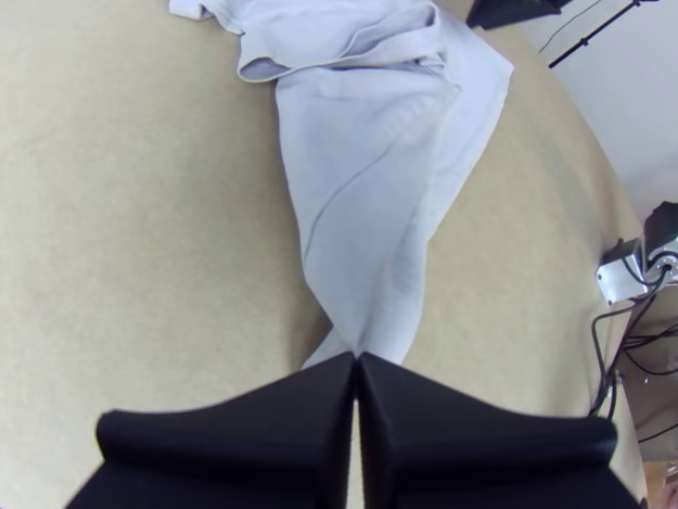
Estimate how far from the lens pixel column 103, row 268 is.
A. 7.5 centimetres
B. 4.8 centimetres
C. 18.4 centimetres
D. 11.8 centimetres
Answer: C.
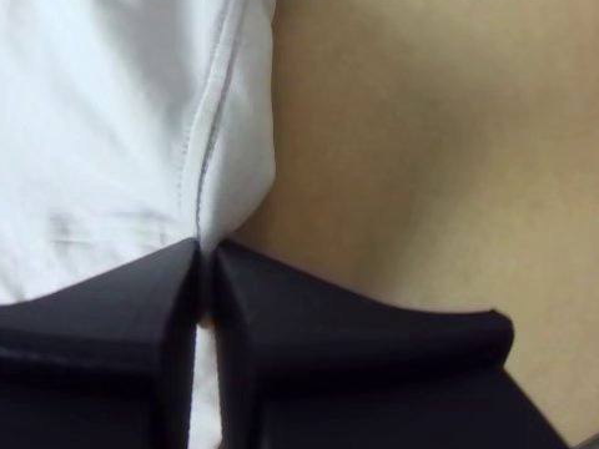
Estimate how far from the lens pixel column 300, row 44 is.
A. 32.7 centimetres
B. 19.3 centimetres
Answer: B.
